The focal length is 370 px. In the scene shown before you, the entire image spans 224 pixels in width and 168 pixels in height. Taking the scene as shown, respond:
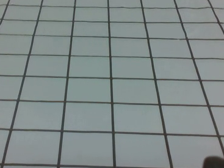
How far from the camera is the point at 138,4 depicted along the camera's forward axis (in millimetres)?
498

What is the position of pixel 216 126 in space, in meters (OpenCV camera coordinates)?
(0.094, 0.039, 0.346)

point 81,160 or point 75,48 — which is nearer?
point 81,160

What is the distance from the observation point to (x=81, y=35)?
0.437m

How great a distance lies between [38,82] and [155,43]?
14.8 centimetres

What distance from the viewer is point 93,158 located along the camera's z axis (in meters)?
0.307

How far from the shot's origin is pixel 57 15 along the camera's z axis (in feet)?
1.527

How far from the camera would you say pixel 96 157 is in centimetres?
30.7

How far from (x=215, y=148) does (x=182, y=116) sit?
0.042 metres

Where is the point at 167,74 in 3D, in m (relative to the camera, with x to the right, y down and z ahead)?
(0.058, -0.010, 0.395)

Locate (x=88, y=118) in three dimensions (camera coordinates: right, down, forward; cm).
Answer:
(-2.2, 3.2, 33.9)

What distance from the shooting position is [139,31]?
451 mm

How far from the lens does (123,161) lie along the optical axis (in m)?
0.307

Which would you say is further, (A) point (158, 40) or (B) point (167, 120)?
(A) point (158, 40)

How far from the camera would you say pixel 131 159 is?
0.309m

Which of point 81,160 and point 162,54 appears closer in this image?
point 81,160

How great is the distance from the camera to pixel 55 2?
0.488m

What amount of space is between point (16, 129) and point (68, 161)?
0.189ft

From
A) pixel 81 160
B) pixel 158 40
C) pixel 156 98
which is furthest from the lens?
pixel 158 40

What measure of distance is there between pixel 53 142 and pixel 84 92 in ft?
0.229

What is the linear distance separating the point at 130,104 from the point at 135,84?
0.100ft

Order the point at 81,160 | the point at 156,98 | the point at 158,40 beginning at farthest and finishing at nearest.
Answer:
the point at 158,40 > the point at 156,98 > the point at 81,160

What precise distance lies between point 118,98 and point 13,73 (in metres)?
0.113
